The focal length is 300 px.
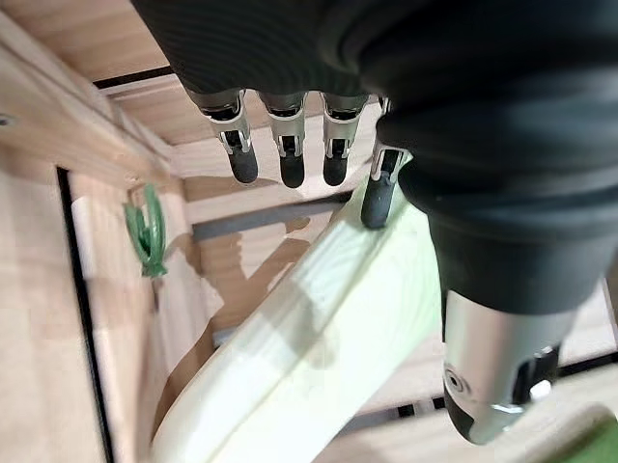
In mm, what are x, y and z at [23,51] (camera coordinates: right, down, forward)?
(-131, -89, 133)

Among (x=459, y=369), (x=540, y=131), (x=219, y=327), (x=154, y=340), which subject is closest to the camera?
(x=540, y=131)

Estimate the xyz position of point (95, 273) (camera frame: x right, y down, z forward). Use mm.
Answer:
(-133, 15, 182)

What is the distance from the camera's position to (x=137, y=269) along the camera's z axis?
0.216m

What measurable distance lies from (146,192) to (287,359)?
0.576 feet

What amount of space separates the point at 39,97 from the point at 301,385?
18.9 cm

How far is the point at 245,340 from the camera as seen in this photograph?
0.160 m

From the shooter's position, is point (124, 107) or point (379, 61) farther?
point (124, 107)

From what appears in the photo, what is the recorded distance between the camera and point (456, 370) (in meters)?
0.074

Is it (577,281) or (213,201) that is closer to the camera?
(577,281)

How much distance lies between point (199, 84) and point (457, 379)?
0.355 feet

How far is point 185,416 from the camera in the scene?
6.03 inches

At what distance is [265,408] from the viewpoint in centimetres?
15.2

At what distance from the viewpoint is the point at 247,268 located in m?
0.286

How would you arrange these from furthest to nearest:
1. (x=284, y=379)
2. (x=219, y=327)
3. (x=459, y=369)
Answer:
(x=219, y=327) > (x=284, y=379) > (x=459, y=369)

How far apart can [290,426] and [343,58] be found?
0.160 metres

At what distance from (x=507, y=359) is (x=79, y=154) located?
0.227 m

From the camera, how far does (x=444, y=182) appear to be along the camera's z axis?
0.056 m

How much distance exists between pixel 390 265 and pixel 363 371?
59 millimetres

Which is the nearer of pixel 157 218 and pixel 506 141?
pixel 506 141

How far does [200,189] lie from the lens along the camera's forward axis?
11.13 inches

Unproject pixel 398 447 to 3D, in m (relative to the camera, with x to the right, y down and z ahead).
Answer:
(0.069, 0.168, 0.258)

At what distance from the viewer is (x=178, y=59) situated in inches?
3.09
